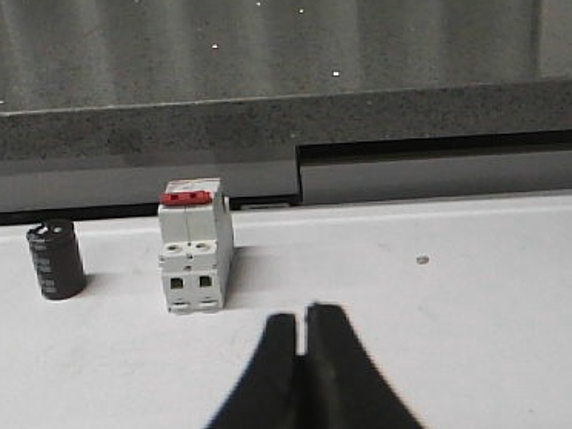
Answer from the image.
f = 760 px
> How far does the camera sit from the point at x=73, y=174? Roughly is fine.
In this image, the depth of the point at x=73, y=174 is roughly 59 centimeters.
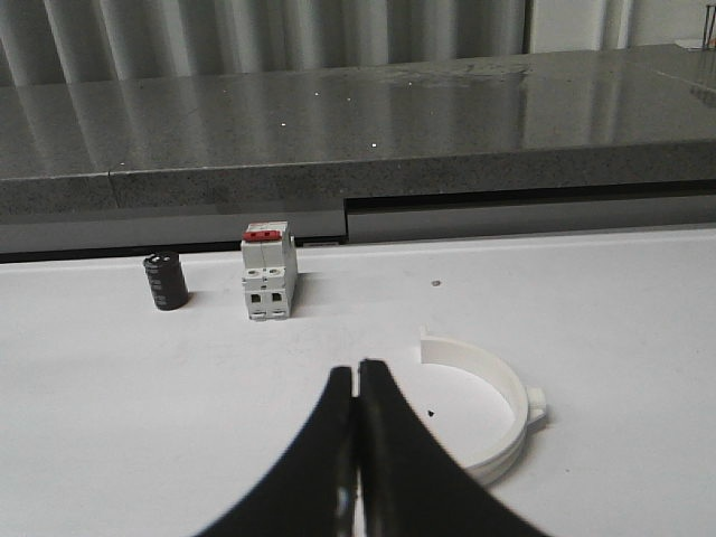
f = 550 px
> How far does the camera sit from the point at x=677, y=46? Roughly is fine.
In this image, the depth of the point at x=677, y=46 is roughly 105 centimeters.
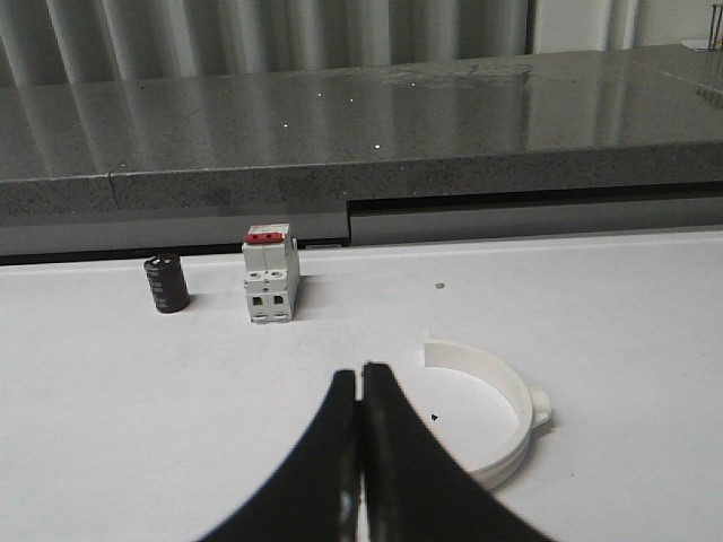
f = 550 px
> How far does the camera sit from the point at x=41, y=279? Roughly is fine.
In this image, the depth of the point at x=41, y=279 is roughly 57 centimeters.
